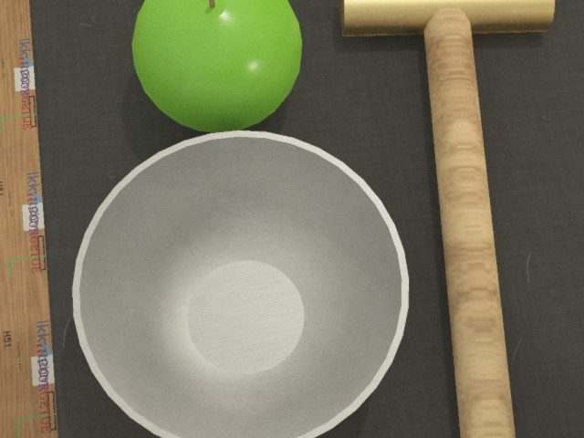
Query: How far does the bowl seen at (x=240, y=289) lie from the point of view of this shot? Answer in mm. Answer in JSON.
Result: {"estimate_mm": 474}
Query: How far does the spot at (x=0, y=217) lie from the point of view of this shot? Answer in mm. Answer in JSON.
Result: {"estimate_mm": 1317}
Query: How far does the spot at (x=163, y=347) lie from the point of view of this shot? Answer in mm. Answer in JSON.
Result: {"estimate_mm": 459}
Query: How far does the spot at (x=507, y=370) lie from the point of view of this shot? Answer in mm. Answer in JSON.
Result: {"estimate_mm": 446}
